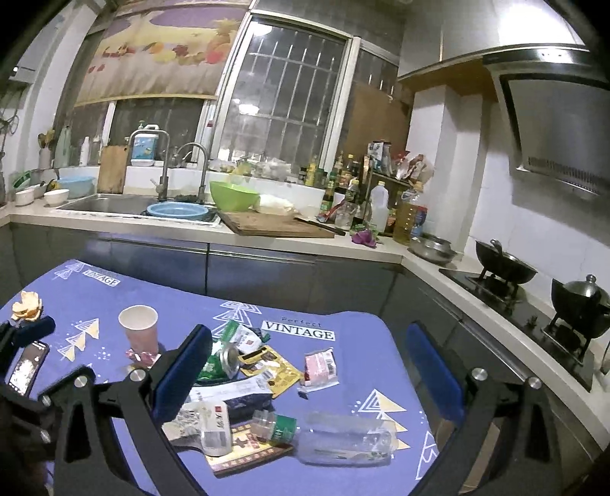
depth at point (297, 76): 118.2 cm
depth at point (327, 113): 128.7 cm
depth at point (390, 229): 122.9 cm
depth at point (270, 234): 74.2 cm
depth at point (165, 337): 39.9 cm
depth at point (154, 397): 5.7 cm
